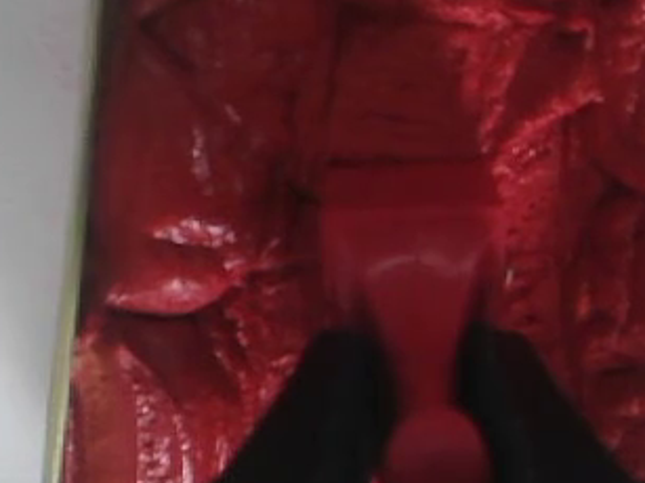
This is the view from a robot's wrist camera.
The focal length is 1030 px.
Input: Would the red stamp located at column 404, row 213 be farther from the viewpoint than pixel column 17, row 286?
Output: Nope.
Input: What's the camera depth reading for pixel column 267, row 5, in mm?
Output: 108 millimetres.
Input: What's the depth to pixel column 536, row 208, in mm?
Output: 126 millimetres.
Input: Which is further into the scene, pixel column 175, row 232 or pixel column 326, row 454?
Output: Pixel column 175, row 232.
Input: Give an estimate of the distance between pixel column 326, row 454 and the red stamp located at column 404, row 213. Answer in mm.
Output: 33 millimetres.
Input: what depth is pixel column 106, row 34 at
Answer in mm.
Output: 109 millimetres.
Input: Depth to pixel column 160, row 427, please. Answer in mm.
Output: 126 millimetres.
